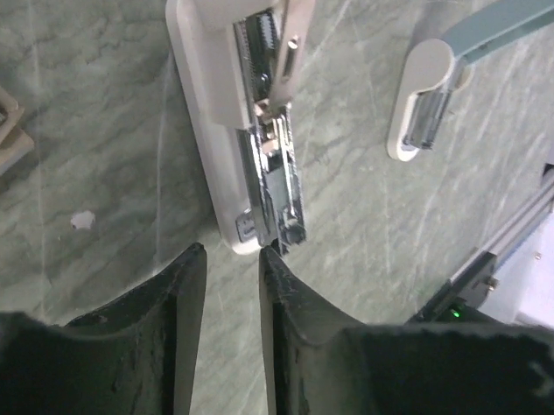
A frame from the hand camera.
The stapler at [442, 58] lies ahead of the gripper tips, along the gripper axis, by 99mm.
The off-center distance of the stapler at [442, 58] from the gripper centerline is 105mm to the right.
